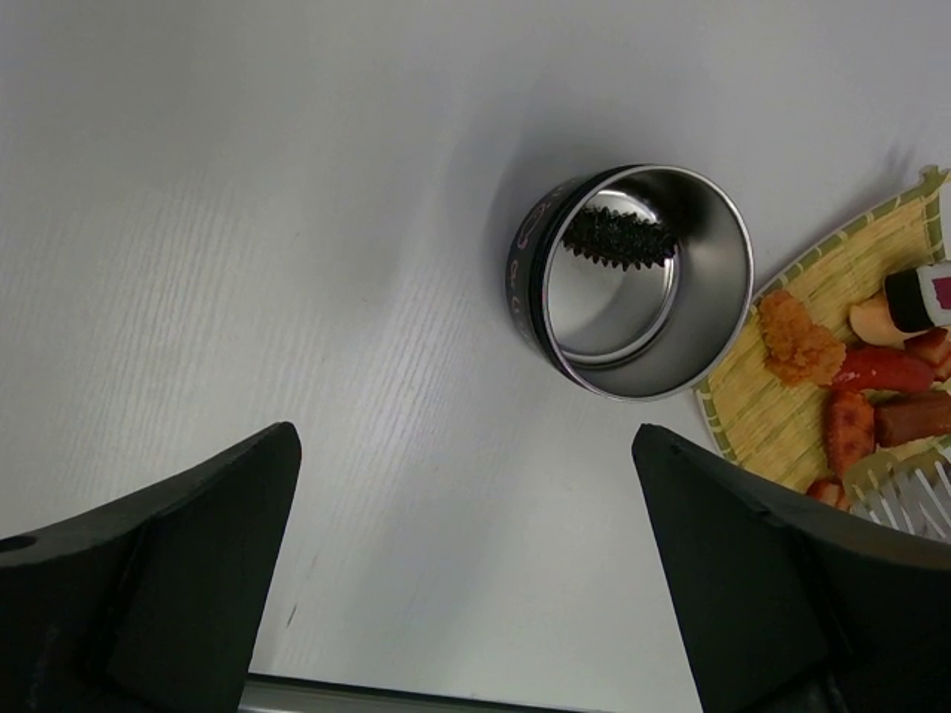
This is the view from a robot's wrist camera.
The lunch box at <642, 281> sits 23.1 cm from the gripper's fingertips.
